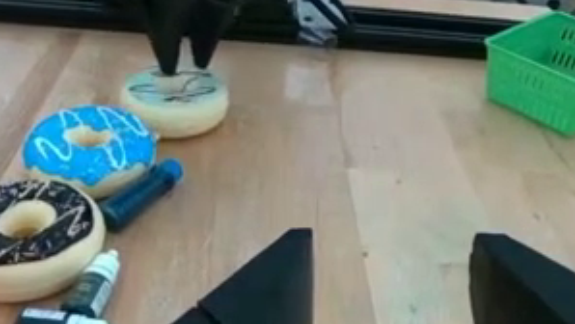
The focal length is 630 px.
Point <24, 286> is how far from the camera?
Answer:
326mm
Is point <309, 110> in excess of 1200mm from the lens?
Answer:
no
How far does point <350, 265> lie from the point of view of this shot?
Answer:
381mm
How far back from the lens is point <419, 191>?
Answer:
448mm
